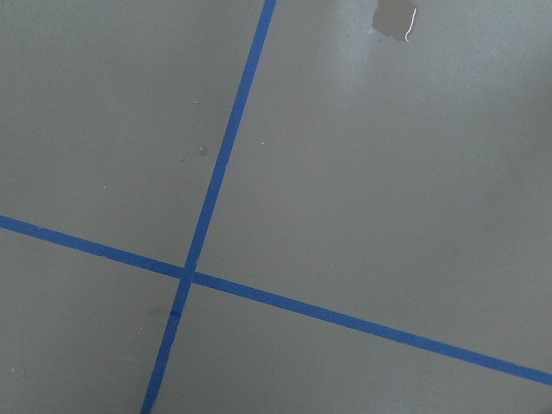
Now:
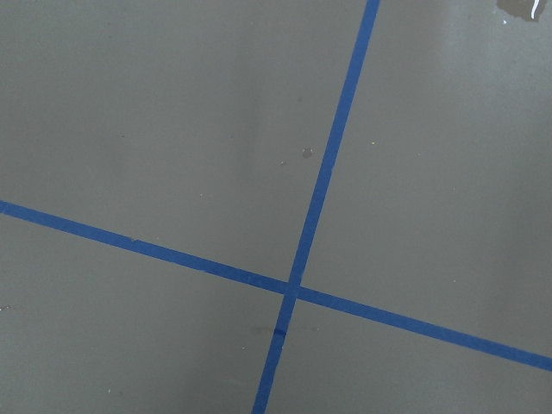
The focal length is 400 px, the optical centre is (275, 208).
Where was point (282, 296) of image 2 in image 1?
[178, 280]
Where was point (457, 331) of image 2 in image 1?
[335, 311]
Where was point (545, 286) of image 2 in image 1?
[412, 271]
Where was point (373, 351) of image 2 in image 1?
[261, 330]
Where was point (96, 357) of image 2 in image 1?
out of view
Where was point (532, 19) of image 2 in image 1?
[404, 40]
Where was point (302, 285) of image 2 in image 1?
[197, 270]
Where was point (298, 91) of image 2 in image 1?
[197, 95]
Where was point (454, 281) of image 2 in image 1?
[333, 267]
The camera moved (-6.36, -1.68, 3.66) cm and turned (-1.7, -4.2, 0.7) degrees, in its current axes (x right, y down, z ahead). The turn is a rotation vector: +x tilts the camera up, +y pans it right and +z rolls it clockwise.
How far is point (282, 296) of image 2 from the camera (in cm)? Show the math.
Same point in image 1: (178, 280)
Lens distortion: small
With the camera's turn undone = (178, 280) rotated by (1.7, 4.2, -0.7) degrees = (210, 268)
Shift in x = 210 - 282 = -72 px
Pixels from centre = 210 - 275 = -65 px
Depth = (focal length * move right - pixels from centre * move ahead) / shift = (400 * (-6.36) - (-65) * 3.66) / (-72) = (-2544 - (-237.9)) / (-72) = -2306.1 / (-72) = 32.0 cm
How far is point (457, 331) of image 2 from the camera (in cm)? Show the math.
Same point in image 1: (335, 311)
Lens distortion: small
With the camera's turn undone = (335, 311) rotated by (1.7, 4.2, -0.7) degrees = (366, 299)
Shift in x = 366 - 457 = -91 px
Pixels from centre = 366 - 275 = 91 px
Depth = (focal length * move right - pixels from centre * move ahead) / shift = (400 * (-6.36) - 91 * 3.66) / (-91) = (-2544 - 333.06) / (-91) = -2877.06 / (-91) = 31.6 cm
